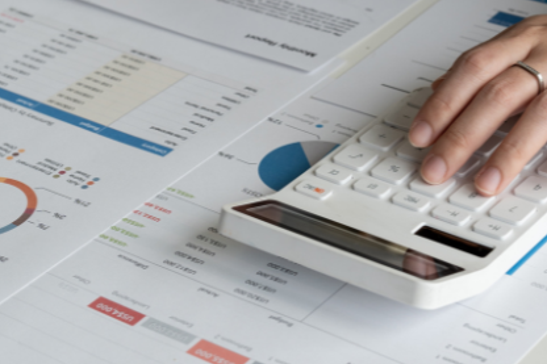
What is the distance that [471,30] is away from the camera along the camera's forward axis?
778mm

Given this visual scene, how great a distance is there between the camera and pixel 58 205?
641 millimetres

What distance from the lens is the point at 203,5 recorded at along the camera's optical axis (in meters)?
0.82

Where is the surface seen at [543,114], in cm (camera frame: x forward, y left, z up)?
(63, -15, 4)

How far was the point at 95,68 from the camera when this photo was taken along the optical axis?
761 mm

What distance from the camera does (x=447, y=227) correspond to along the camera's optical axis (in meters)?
0.58

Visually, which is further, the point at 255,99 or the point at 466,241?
the point at 255,99

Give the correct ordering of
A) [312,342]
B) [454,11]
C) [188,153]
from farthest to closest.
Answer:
[454,11]
[188,153]
[312,342]

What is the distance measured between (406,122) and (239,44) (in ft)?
0.52

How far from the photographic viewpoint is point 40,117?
71cm

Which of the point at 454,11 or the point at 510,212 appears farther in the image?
the point at 454,11

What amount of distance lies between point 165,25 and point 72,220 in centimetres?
22

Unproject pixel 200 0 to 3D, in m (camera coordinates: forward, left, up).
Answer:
(0.83, 0.05, 0.13)

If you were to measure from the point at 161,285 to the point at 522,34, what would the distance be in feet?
0.87

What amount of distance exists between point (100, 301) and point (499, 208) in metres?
0.21

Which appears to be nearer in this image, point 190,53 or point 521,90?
point 521,90

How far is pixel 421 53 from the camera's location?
759mm

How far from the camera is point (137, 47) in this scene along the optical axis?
0.78m

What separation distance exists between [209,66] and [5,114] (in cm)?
14

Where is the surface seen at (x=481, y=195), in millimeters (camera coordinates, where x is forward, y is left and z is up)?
(606, -112, -7)

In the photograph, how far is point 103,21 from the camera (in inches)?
32.0

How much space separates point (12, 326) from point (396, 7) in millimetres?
377

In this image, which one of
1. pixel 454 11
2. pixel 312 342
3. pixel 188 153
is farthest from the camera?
pixel 454 11
